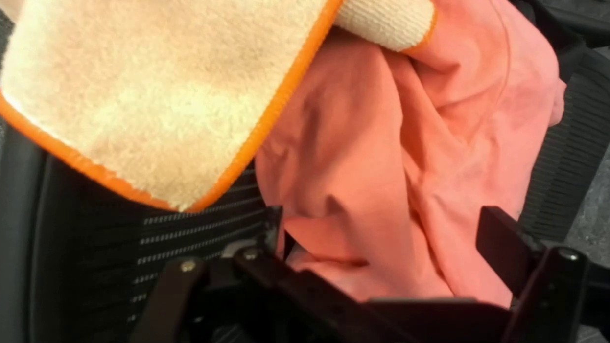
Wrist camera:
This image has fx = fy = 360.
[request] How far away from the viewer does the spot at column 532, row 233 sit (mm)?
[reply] Its depth is about 687 mm.
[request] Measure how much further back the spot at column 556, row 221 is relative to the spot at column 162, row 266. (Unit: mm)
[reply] I'd say 497 mm.
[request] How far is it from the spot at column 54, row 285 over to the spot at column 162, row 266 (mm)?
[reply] Close to 51 mm.
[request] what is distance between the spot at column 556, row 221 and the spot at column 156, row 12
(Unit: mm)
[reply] ~782 mm
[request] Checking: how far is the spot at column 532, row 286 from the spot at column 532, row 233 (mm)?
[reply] It comes to 713 mm.
